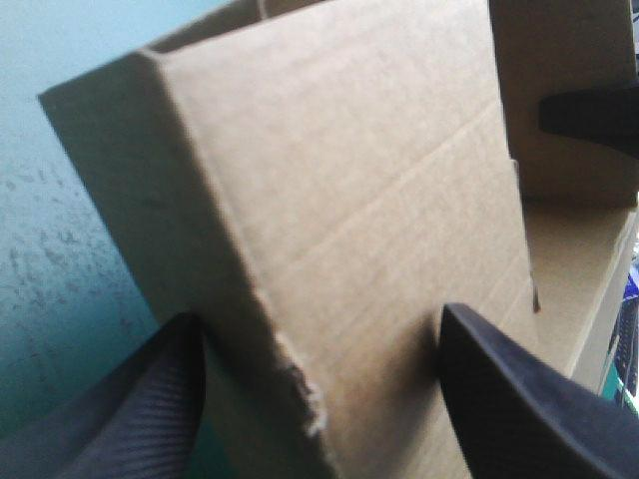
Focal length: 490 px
Estimate the real-world distance between the spot at (416, 46) and the spot at (405, 459).
(A) 9.9 centimeters
(B) 6.2 centimeters
(C) 3.9 centimeters
(D) 15.8 centimeters
(A)
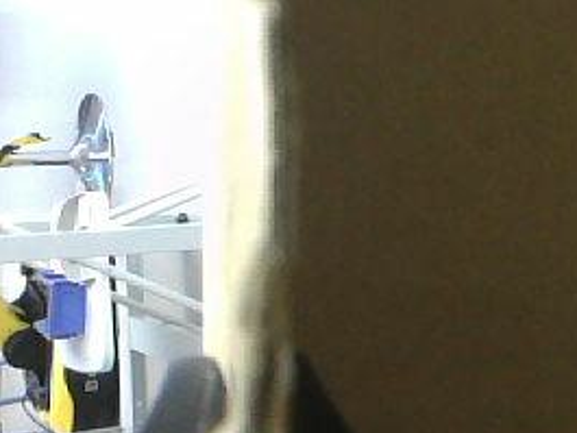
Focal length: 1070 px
Estimate the real-world distance between the spot at (90, 207) and the spot at (155, 314).
(A) 7.1 centimeters
(B) 63.4 centimeters
(C) 30.6 centimeters
(D) 14.8 centimeters
(B)
